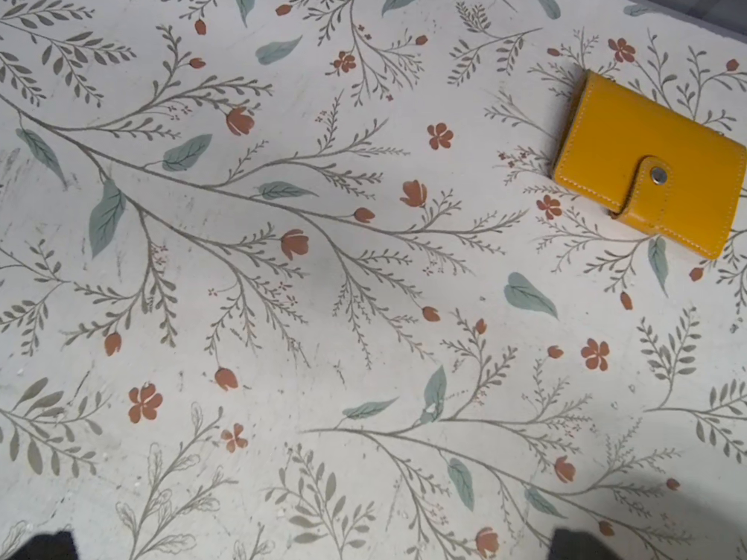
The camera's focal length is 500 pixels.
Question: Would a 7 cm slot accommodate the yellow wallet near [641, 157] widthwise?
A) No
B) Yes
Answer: A

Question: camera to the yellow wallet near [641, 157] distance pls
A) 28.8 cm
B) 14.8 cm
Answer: A

